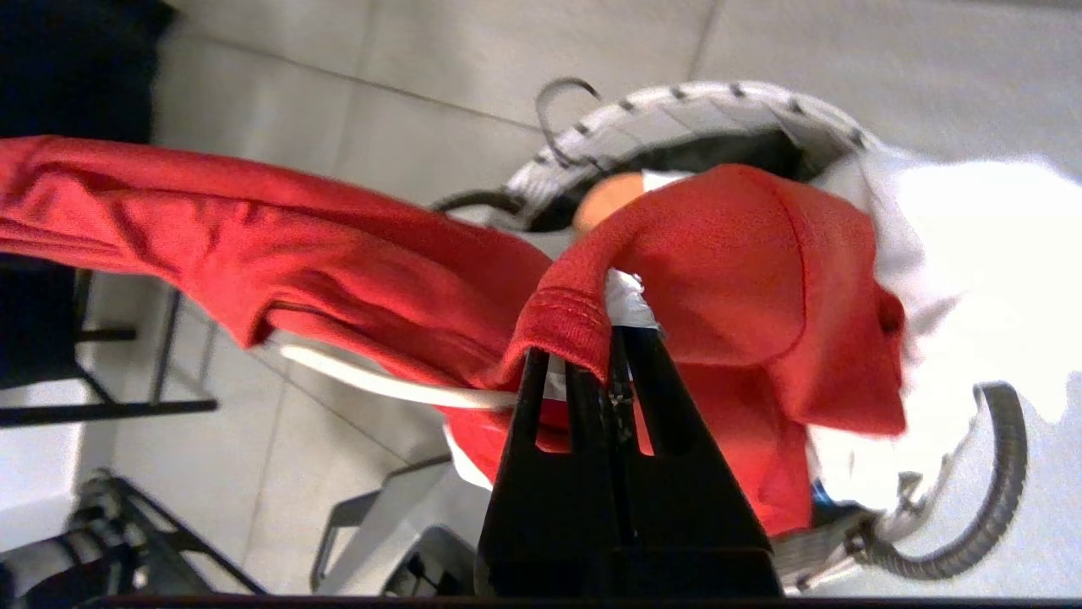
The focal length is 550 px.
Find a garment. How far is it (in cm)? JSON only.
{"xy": [978, 218], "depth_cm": 27.8}
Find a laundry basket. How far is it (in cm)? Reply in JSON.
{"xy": [666, 117], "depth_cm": 39.9}
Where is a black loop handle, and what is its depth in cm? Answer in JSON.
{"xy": [952, 561], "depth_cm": 26.4}
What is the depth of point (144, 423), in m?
1.431
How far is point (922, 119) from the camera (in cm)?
57.0
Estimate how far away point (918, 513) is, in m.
0.313
